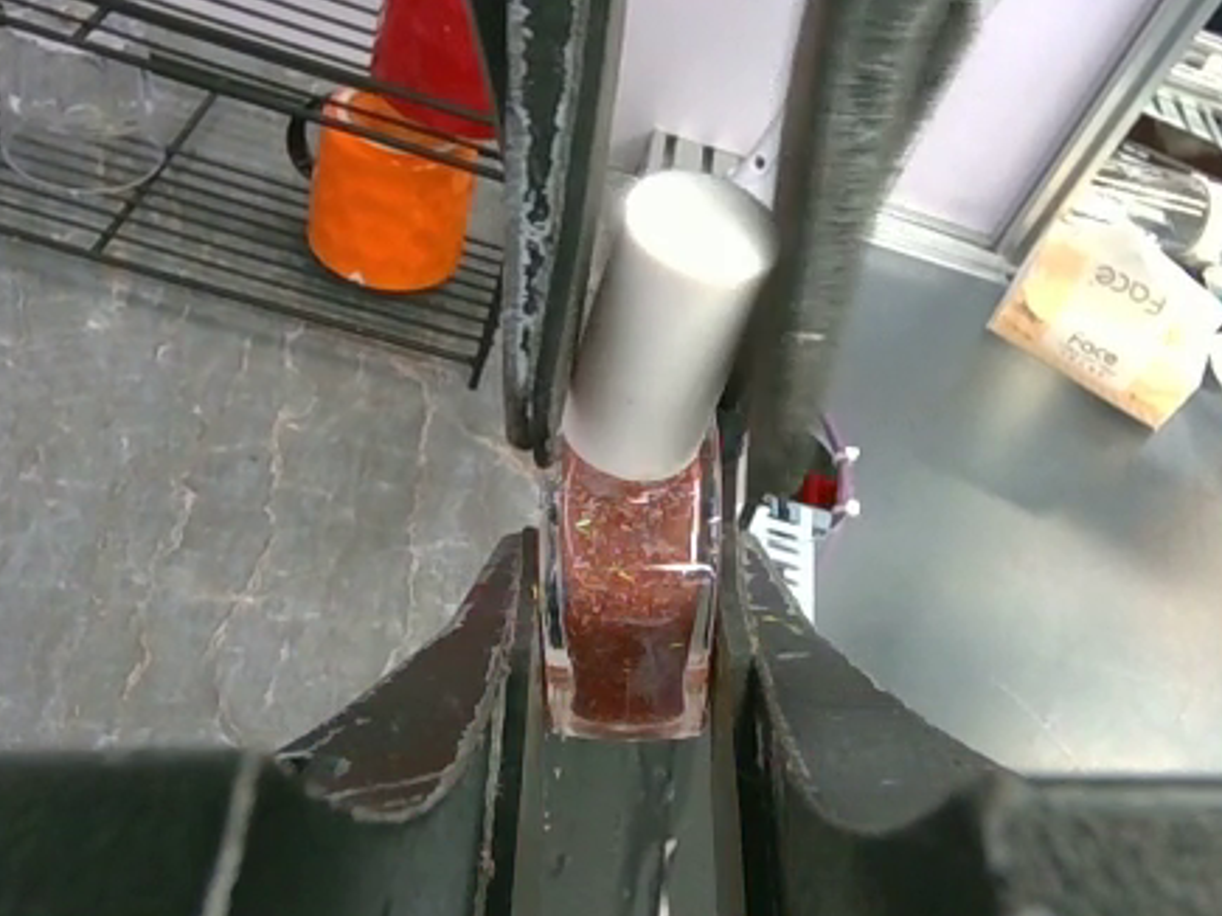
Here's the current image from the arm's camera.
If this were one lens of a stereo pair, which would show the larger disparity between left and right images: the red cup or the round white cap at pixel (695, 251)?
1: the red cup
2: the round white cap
2
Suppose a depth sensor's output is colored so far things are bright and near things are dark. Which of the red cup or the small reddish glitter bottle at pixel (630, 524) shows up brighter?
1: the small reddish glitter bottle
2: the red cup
2
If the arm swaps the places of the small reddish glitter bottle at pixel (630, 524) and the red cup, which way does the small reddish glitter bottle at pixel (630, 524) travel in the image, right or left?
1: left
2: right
1
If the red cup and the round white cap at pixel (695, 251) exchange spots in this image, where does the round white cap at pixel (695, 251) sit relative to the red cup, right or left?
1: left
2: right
1
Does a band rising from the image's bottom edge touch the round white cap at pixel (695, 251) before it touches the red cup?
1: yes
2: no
1
